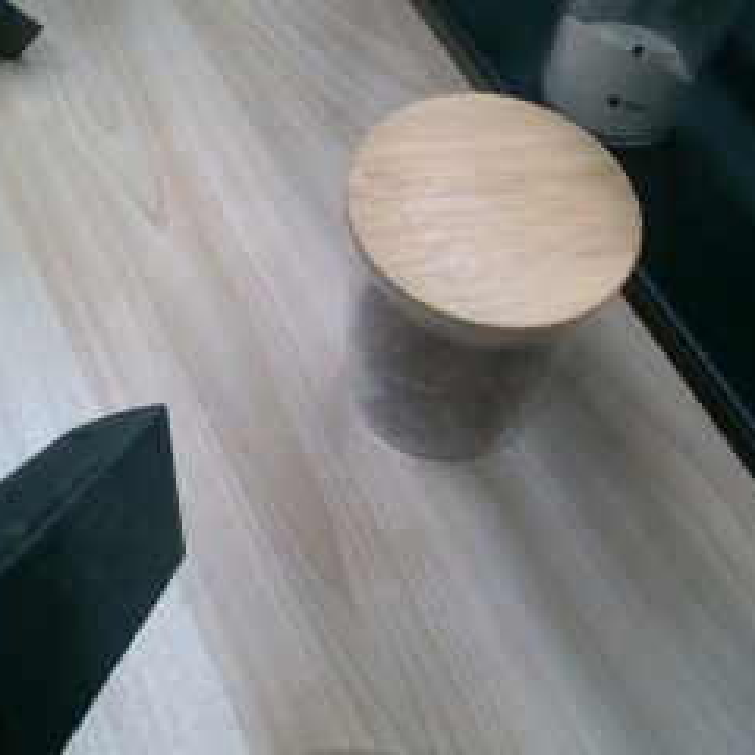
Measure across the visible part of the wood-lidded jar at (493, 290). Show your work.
Physical span ≈ 9.9 cm
Endpoints: (493, 95), (493, 448)
Apparent span = 448 − 95 = 353 px
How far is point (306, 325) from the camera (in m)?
0.231
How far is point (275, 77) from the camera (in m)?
0.280
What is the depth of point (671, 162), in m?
0.269
